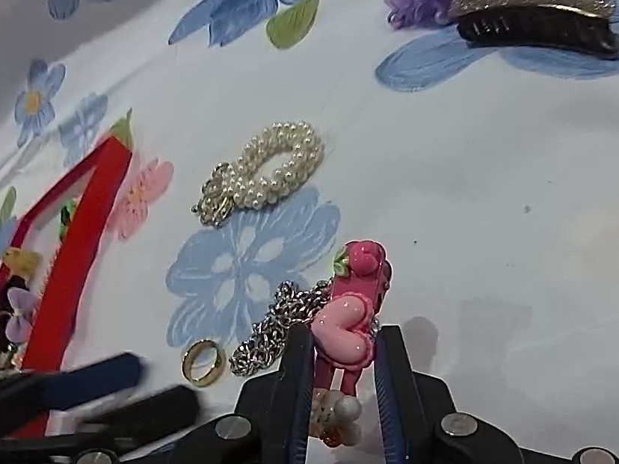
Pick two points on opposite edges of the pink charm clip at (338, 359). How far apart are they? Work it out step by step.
True size ≈ 5.8 cm
Edges: (322, 439), (363, 240)
Size in the image = √((363 - 322)² + (439 - 240)²) = 203 px
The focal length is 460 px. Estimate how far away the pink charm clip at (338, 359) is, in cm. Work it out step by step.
Distance from the camera = focal length × true size / size in the image = 460 × 5.8 / 203 = 13.1 cm
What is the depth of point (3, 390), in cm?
17.0
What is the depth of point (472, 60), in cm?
21.9
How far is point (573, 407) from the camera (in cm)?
11.1
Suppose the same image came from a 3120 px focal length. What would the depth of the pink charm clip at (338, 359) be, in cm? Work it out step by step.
Distance from the camera = focal length × true size / size in the image = 3120 × 5.8 / 203 = 89.1 cm
